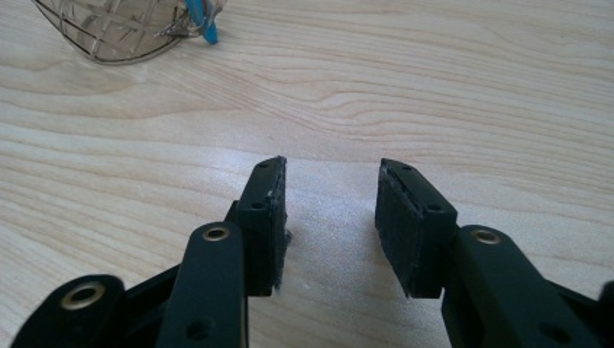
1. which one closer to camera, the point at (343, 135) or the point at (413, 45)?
the point at (343, 135)
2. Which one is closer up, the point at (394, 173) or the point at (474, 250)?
the point at (474, 250)
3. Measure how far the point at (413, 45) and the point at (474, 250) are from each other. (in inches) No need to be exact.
5 inches
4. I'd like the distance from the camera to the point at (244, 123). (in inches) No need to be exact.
6 inches
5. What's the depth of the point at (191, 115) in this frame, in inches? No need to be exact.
6 inches
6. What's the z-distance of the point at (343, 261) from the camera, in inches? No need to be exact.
4 inches
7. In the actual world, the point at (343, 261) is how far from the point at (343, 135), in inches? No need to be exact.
2 inches
